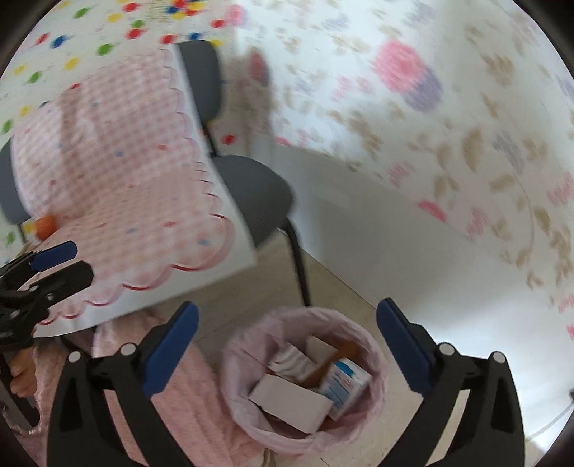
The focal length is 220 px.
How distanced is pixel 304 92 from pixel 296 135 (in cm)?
14.3

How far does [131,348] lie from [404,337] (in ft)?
0.358

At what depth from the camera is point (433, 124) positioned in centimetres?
28.9

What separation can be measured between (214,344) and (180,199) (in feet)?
1.638

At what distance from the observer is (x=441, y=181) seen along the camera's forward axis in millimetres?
331

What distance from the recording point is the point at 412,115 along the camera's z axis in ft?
1.029

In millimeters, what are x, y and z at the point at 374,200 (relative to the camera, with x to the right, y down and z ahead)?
(212, -100, 496)

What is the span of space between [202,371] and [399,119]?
0.560 m

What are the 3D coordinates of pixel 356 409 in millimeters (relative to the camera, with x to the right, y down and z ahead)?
(120, 286, 286)

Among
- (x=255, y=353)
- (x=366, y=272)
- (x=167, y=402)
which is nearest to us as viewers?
(x=167, y=402)

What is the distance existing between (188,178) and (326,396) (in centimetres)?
51.1

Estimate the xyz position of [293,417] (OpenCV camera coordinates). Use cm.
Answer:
(1.4, 31.2, 30.2)

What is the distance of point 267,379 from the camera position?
0.388m

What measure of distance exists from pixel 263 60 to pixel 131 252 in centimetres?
66.8

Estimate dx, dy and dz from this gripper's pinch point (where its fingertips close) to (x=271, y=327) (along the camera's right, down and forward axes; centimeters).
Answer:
(-2.9, 11.7, 24.8)

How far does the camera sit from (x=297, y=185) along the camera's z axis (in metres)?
0.729

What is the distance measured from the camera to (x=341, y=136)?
480 mm

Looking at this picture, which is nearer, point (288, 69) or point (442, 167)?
point (442, 167)

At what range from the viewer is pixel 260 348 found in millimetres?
381

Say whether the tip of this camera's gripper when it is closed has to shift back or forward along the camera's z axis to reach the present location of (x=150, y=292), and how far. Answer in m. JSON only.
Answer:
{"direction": "forward", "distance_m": 0.099}

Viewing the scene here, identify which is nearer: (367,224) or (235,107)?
(367,224)

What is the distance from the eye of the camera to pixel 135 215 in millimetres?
327

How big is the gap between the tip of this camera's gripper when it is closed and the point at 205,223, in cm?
20.3

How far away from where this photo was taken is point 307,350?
16.97 inches

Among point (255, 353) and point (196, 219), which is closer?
point (196, 219)

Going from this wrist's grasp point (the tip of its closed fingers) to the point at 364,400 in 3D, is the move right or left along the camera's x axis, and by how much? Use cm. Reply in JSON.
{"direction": "right", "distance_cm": 12.8}

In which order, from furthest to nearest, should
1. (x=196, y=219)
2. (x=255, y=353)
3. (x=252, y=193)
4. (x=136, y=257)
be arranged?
(x=255, y=353), (x=252, y=193), (x=196, y=219), (x=136, y=257)
